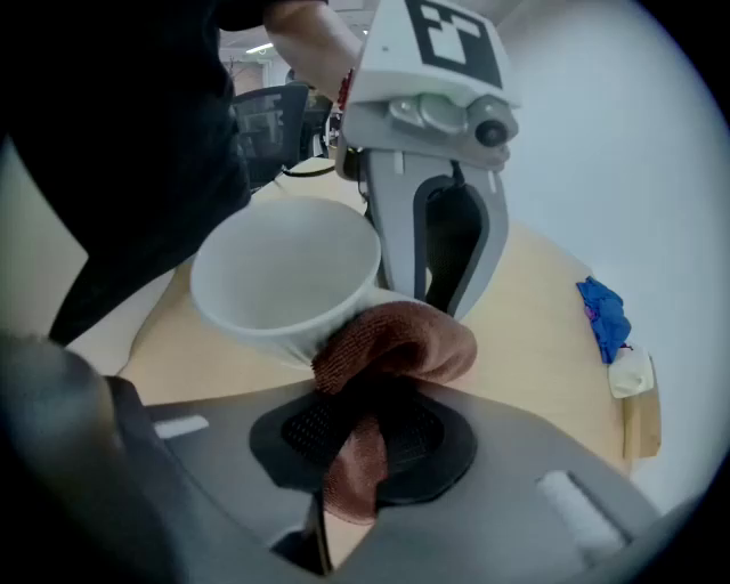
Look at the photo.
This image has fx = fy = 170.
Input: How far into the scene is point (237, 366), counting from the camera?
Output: 13.2 cm
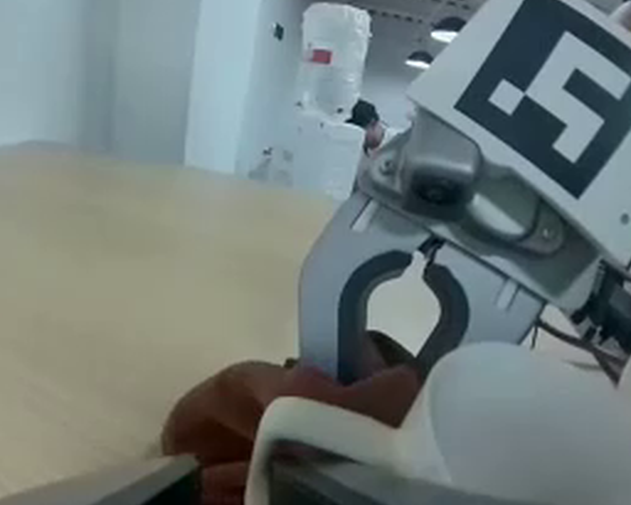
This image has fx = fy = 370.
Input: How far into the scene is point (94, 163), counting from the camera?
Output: 58.5 cm
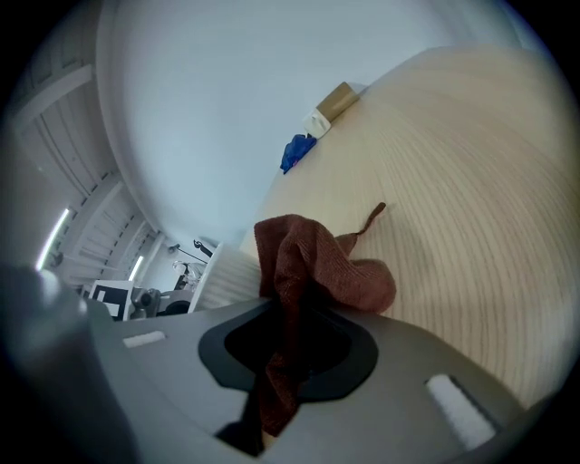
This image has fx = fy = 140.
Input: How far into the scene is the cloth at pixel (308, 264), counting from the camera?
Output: 9.7 cm
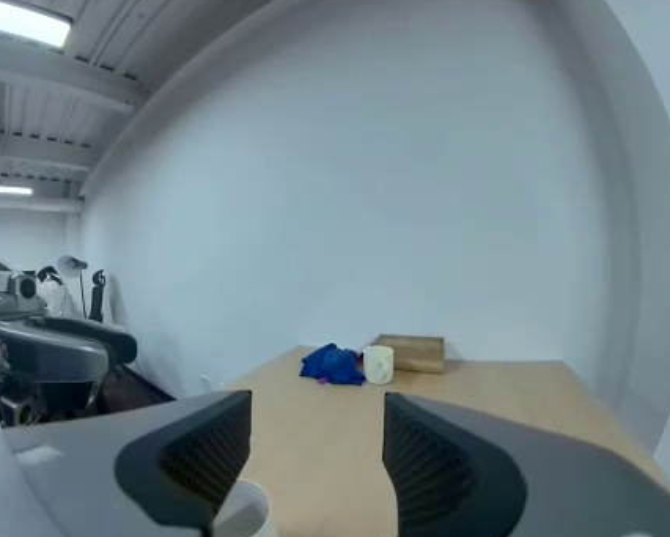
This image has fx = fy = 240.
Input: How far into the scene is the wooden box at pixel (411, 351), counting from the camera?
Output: 67.5 cm
